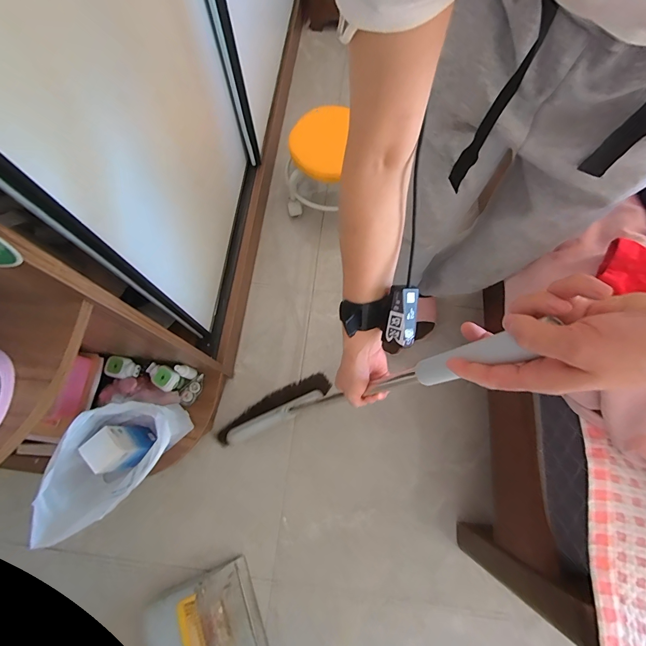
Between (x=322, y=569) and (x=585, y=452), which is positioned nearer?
(x=585, y=452)

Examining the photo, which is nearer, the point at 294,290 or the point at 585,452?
the point at 585,452

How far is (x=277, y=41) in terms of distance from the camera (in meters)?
1.160

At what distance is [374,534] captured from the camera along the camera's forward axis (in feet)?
2.988

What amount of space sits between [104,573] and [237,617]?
345 mm

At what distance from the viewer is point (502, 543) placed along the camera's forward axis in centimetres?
64.8

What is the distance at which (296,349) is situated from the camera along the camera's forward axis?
1074mm

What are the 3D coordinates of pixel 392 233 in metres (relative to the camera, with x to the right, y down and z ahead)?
(0.076, -0.097, 0.375)

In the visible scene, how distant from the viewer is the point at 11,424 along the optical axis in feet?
1.211

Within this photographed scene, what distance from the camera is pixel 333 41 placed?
138.4 cm

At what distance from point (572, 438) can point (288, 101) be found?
1.403m

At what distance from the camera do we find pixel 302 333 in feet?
3.557

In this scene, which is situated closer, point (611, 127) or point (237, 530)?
point (611, 127)

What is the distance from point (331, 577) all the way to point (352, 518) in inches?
5.62

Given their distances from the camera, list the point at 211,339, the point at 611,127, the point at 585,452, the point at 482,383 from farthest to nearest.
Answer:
the point at 211,339 > the point at 585,452 > the point at 611,127 > the point at 482,383

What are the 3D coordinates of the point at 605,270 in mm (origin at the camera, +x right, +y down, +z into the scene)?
(408, -75, 499)

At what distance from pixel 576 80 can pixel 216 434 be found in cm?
102.0

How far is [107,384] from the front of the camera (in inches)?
33.86

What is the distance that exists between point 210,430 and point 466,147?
90.5 centimetres

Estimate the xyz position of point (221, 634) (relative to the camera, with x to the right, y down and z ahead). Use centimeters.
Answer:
(-24.7, 75.5, 83.9)

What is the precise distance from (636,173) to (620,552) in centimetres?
51.2

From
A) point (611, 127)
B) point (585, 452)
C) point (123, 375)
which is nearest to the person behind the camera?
point (611, 127)

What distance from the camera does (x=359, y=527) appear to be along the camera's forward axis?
3.000 ft
